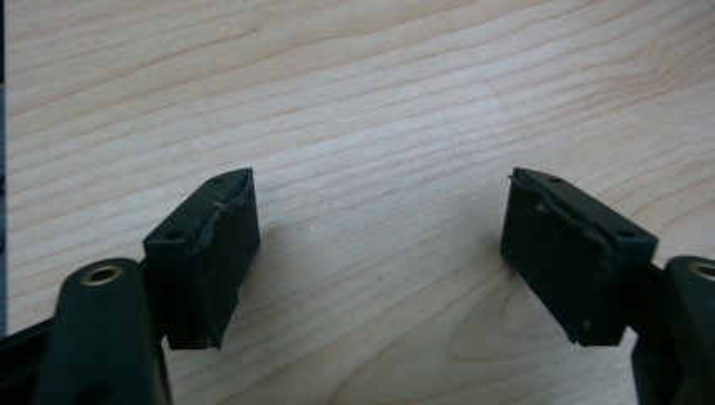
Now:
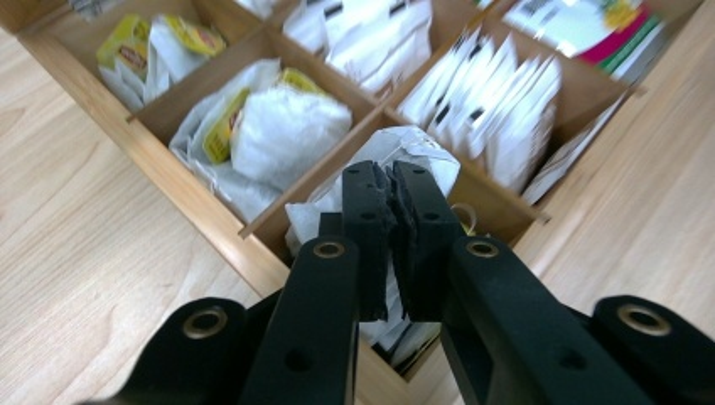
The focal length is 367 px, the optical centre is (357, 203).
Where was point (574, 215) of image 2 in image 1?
out of view
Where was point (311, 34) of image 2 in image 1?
out of view
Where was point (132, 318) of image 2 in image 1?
out of view
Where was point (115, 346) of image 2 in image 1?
out of view
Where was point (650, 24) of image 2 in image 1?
out of view
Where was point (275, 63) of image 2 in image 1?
out of view
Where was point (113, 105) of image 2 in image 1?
out of view
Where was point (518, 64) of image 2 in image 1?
out of view
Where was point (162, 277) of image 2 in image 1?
out of view
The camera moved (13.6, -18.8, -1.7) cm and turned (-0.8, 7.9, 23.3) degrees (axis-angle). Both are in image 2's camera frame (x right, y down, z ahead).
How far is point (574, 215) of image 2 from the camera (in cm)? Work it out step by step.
In image 1: out of view, so can't triangulate
Estimated depth ~ 12.0 cm
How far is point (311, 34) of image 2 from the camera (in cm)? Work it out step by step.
In image 1: out of view, so can't triangulate
Estimated depth ~ 16.1 cm
